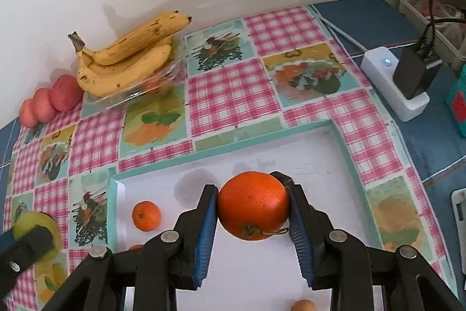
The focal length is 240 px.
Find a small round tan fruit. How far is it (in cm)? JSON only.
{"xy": [304, 310], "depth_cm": 17.5}
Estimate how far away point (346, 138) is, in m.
0.278
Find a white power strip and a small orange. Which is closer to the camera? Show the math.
White power strip: pixel (378, 65), depth ~ 29.8 cm
Small orange: pixel (252, 202), depth ~ 10.2 cm
Depths: 10.2 < 29.8
Closer to the camera: small orange
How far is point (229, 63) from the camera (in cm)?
38.5
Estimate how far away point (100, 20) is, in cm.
37.1
